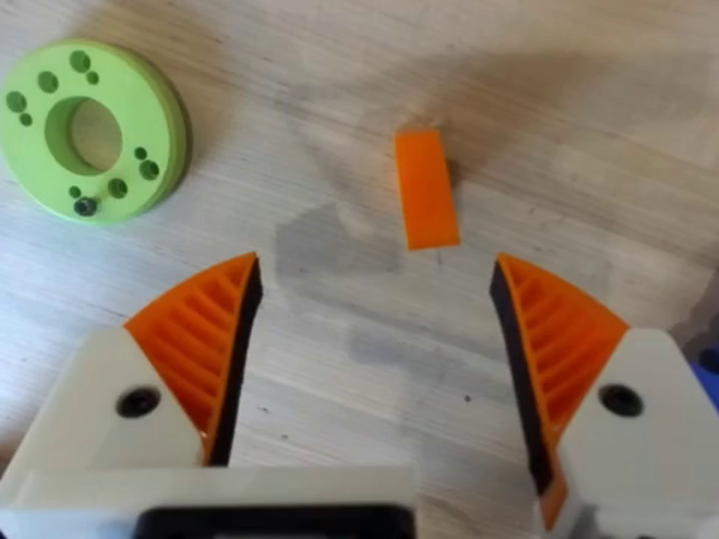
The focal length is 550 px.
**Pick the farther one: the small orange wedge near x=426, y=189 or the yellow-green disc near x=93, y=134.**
The yellow-green disc is further.

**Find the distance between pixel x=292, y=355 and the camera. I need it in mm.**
Estimated at 315 mm.

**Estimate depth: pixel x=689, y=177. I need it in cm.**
Its depth is about 26.9 cm.

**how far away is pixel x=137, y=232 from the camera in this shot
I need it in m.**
It's roughly 0.300 m from the lens.

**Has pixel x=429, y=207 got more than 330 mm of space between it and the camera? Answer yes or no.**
No

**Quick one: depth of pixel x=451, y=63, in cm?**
Around 26.3 cm.

